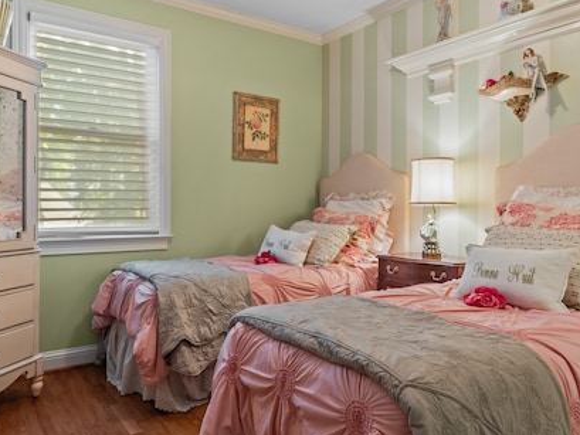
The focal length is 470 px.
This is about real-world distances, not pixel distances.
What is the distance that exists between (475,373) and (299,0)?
327 cm

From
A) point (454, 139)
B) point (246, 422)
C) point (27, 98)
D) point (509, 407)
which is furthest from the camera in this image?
point (454, 139)

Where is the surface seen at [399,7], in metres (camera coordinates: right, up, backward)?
(0.86, 1.65, -3.64)

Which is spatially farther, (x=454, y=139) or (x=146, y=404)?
(x=454, y=139)

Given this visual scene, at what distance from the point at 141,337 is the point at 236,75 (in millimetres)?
2377

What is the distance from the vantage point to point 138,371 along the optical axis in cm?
275

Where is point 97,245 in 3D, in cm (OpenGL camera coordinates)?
(-137, -20, -332)

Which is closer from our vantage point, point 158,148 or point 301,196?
point 158,148

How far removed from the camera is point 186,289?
101 inches

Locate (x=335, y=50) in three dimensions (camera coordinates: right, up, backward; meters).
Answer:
(0.42, 1.56, -4.32)

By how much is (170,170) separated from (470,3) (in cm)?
245

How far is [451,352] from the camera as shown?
1.30 meters

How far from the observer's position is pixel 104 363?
10.8 ft

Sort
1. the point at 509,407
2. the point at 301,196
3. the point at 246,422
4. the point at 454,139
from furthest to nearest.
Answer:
the point at 301,196 > the point at 454,139 > the point at 246,422 > the point at 509,407

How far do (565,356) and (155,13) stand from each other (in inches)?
135

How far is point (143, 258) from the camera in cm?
353

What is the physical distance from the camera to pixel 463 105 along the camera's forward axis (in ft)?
10.6

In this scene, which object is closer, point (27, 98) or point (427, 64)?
point (27, 98)

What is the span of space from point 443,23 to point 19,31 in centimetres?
286

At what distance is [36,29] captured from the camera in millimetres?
3107

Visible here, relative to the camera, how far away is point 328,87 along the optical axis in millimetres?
4409

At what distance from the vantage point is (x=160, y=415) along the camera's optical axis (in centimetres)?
251

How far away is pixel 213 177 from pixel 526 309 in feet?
8.54
